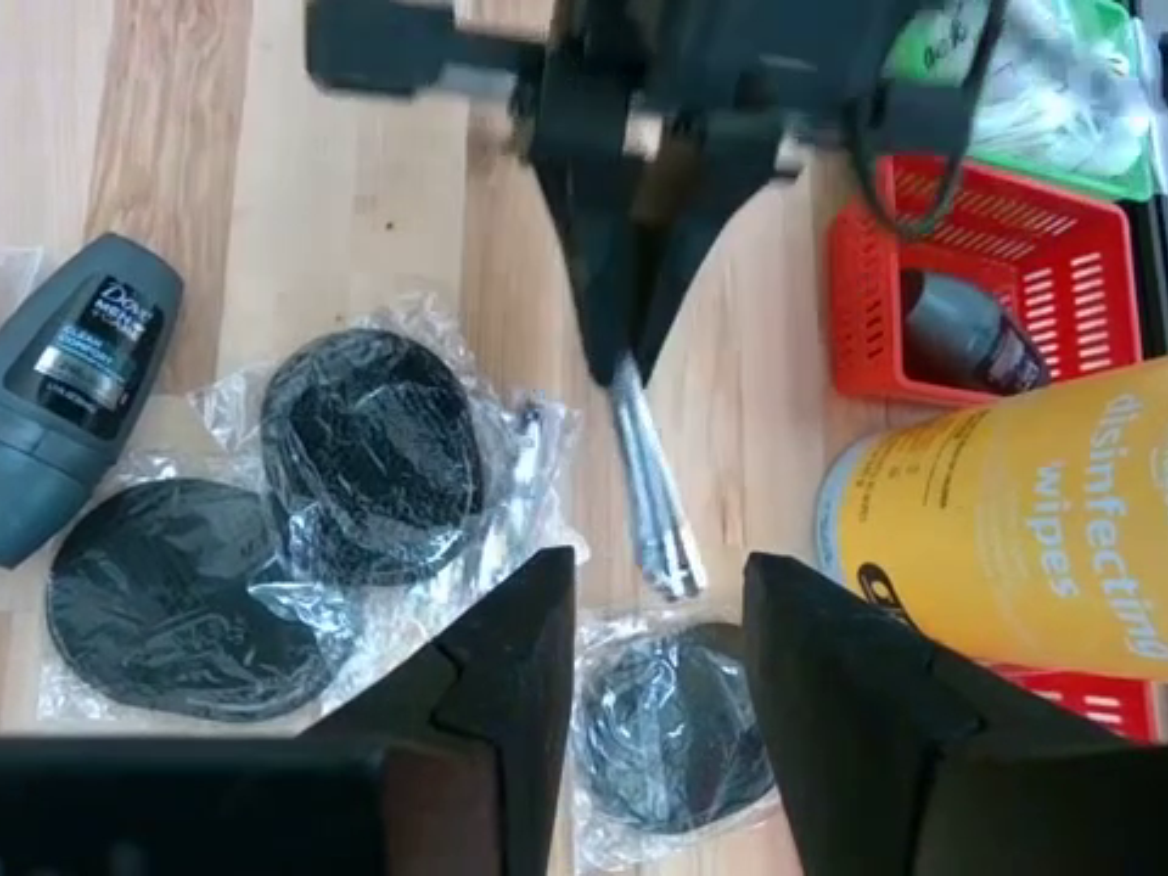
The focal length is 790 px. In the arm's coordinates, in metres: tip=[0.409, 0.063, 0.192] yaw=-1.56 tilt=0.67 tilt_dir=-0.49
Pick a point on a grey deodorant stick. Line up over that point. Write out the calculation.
Grey deodorant stick: at (49, 400)
Going straight down, the gripper lands at: (423, 602)
Offset right in the picture ≈ -0.116 m
Offset up in the picture ≈ 0.055 m
Picture right, in the arm's axes = (cos(yaw), sin(yaw)) = (cos(-1.56), sin(-1.56)) = (0.011, -1.000)
Picture up, in the arm's axes = (-sin(yaw), cos(yaw)) = (1.000, 0.011)
Move = offset right · picture right + offset up · picture up = -0.116 · (0.011, -1.000) + 0.055 · (1.000, 0.011) = (0.054, 0.117) m
Target = tip + move = (0.409, 0.063) + (0.054, 0.117) = (0.463, 0.180) m
Length of the move = √(0.054² + 0.117²) = 0.129 m
Lined up before moving (within 0.02 m)? 0.129 ≥ 0.02, so no
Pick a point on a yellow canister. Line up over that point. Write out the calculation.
Yellow canister: at (1074, 526)
Going straight down, the gripper lands at: (423, 602)
Offset right in the picture ≈ 0.175 m
Offset up in the picture ≈ 0.021 m
Picture right, in the arm's axes = (cos(yaw), sin(yaw)) = (cos(-1.56), sin(-1.56)) = (0.011, -1.000)
Picture up, in the arm's axes = (-sin(yaw), cos(yaw)) = (1.000, 0.011)
Move = offset right · picture right + offset up · picture up = 0.175 · (0.011, -1.000) + 0.021 · (1.000, 0.011) = (0.023, -0.175) m
Target = tip + move = (0.409, 0.063) + (0.023, -0.175) = (0.432, -0.112) m
Length of the move = √(0.023² + (-0.175)²) = 0.177 m
Lined up before moving (within 0.02 m)? 0.177 ≥ 0.02, so no
